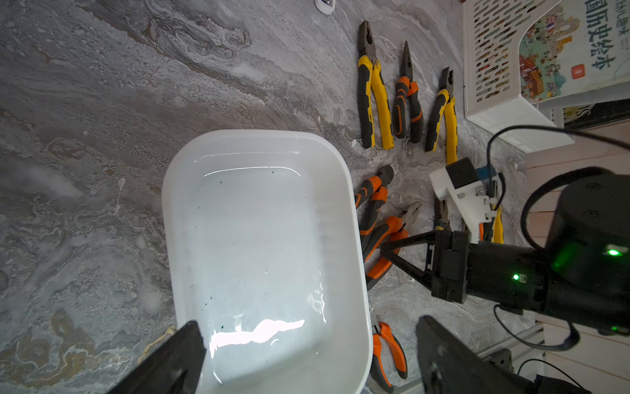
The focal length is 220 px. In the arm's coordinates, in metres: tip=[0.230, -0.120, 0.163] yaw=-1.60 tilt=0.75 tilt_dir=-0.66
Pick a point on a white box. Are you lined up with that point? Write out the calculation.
White box: at (258, 239)
Going straight down, the gripper lands at: (239, 271)
Gap right in the image ≈ 0.018 m
Gap up in the image ≈ 0.030 m
Image right, in the arm's axes = (cos(yaw), sin(yaw)) = (cos(-1.60), sin(-1.60)) = (-0.029, -1.000)
Image up, in the arm's axes = (-sin(yaw), cos(yaw)) = (1.000, -0.029)
Move = gap right × image right + gap up × image up = 0.018 × (-0.029, -1.000) + 0.030 × (1.000, -0.029) = (0.029, -0.019) m
Goal = tip + move = (0.230, -0.120) + (0.029, -0.019) = (0.259, -0.139) m
Length of the move = √(0.029² + (-0.019)²) = 0.035 m
Lined up (within 0.02 m)? 0.035 ≥ 0.02, so no
